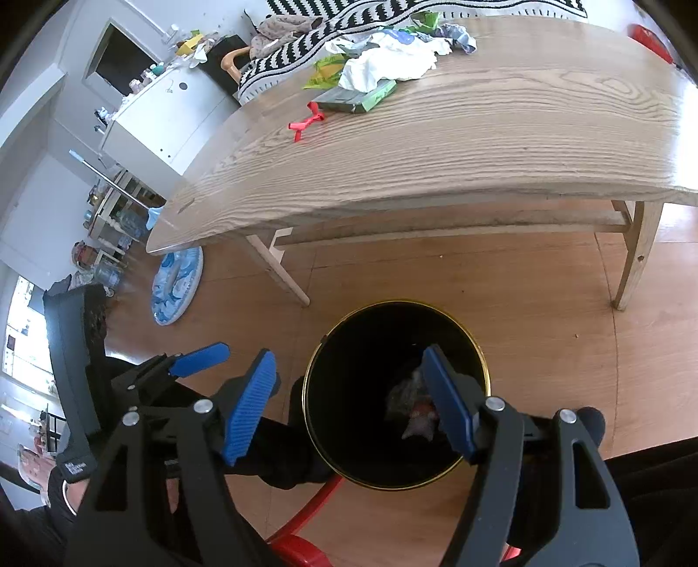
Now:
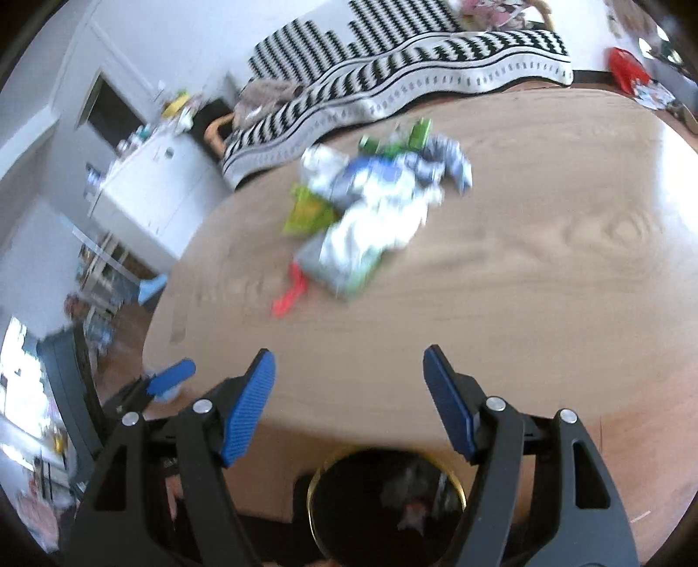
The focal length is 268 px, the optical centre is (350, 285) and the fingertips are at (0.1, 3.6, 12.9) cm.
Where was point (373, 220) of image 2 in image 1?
[389, 54]
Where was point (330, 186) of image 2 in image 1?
[350, 44]
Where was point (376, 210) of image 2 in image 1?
[390, 50]
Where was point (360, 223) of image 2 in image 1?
[377, 55]
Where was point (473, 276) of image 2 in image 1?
[481, 86]
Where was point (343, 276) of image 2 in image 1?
[361, 93]
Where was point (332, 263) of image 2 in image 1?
[351, 86]
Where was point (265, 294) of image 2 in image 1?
[282, 135]
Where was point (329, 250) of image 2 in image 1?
[348, 77]
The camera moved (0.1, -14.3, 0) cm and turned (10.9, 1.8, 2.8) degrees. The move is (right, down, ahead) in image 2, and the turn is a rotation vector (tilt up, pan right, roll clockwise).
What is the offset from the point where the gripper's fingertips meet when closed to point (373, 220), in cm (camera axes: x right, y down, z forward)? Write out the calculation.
Same point in image 1: (389, 54)
Lens distortion: too large to triangulate
Depth ≈ 24.6 cm
Right of the camera ≈ 2.2 cm
Down from the camera ≈ -6.2 cm
From the fingertips = (right, down, depth) - fingertips = (2.2, -6.2, 24.6) - (0.1, 3.6, 12.9) = (2.1, -9.8, 11.7) cm
Between the fingers? no
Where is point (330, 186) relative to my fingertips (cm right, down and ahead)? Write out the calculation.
Same point in image 1: (350, 44)
Lens distortion: too large to triangulate
Depth ≈ 28.5 cm
Right of the camera ≈ -2.2 cm
Down from the camera ≈ -11.1 cm
From the fingertips = (right, down, depth) - fingertips = (-2.2, -11.1, 28.5) - (0.1, 3.6, 12.9) = (-2.3, -14.7, 15.6) cm
Between the fingers? no
